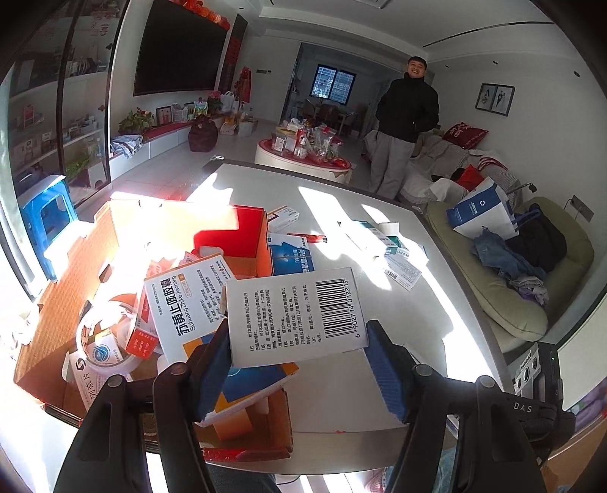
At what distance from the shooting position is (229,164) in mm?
651

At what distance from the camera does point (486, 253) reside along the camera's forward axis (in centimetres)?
73.4

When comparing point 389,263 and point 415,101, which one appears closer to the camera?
point 389,263

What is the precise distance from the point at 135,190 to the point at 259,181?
1405 mm

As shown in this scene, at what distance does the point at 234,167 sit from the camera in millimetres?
637

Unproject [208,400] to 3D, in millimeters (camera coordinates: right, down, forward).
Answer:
(-32, 49, 67)

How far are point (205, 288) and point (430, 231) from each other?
2.296ft

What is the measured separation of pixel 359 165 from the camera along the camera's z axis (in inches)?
123.09

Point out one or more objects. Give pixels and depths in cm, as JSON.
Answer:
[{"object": "white table", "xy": [436, 311], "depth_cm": 37.5}, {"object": "person", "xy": [402, 125], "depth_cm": 145.6}, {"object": "barcode", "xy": [336, 308], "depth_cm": 10.3}, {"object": "open red cardboard box", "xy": [114, 243], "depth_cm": 27.6}]

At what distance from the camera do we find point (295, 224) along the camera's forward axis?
0.47 m

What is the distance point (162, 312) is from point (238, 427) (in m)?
0.11

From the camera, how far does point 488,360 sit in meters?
0.30

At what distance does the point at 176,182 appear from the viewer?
1590mm

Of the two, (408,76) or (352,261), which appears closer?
(352,261)

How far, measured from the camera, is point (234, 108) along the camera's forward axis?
120.79 inches

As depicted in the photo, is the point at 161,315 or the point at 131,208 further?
the point at 131,208

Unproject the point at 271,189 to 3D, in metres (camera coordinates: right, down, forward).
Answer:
(-0.071, -0.185, 0.573)

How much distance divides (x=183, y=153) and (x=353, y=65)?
4952 millimetres
